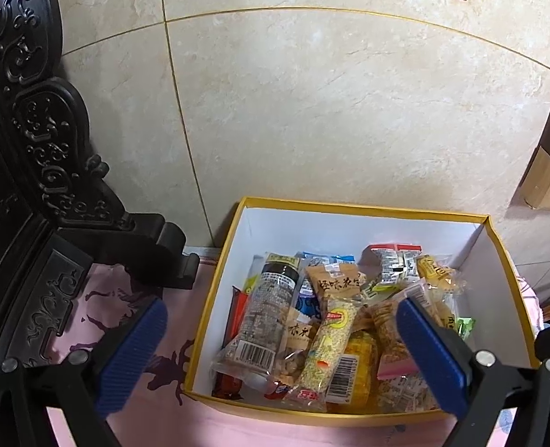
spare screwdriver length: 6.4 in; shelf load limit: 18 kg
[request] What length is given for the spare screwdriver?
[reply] The spare screwdriver is listed as 6.4 in long.
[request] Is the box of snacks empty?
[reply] No, it has a pile of packaged items in it.
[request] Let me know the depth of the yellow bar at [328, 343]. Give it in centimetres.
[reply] 24.4
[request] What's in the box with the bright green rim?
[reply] The rim is yellow-gold; it holds packaged snacks.
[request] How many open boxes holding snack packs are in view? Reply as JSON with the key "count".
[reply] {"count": 1}
